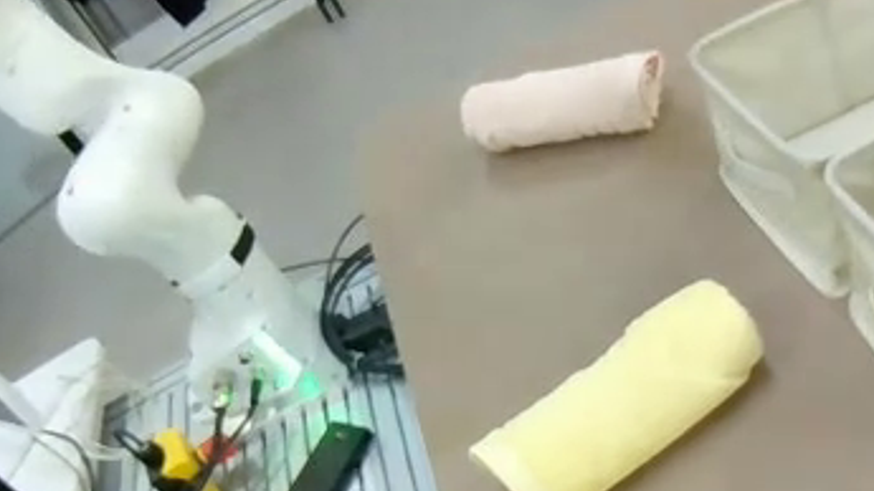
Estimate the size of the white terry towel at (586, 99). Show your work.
Physical size ≈ 22.1 cm
Edge pixels: (462, 117), (660, 89)
Size in pixels = √((660 − 462)² + (117 − 89)²) = 200 px
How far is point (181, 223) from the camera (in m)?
0.961
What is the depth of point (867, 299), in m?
0.621
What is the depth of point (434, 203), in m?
1.019
